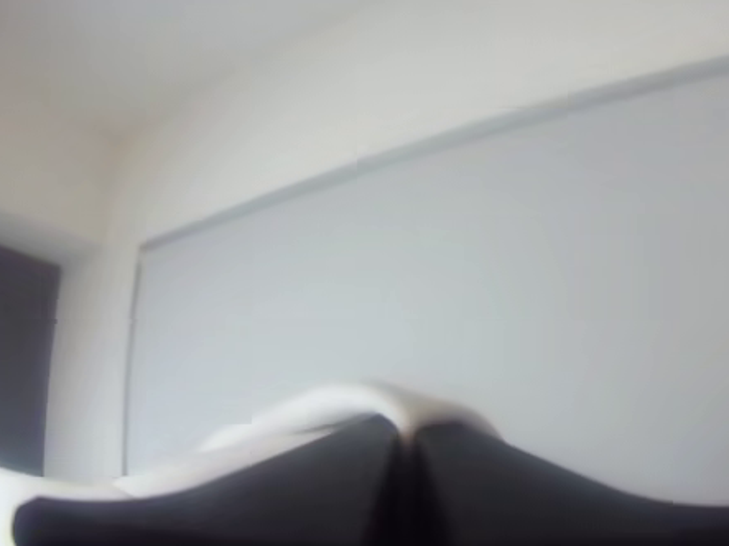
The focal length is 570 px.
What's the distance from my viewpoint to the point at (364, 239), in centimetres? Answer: I'd say 101.3 cm.
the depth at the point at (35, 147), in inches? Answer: It's about 58.3 in away.
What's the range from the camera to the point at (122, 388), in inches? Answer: The point at (122, 388) sits about 54.4 in away.
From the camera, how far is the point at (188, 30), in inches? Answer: It's about 50.4 in away.
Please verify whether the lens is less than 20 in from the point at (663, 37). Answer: No.
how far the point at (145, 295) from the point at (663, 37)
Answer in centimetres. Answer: About 130.5 cm.
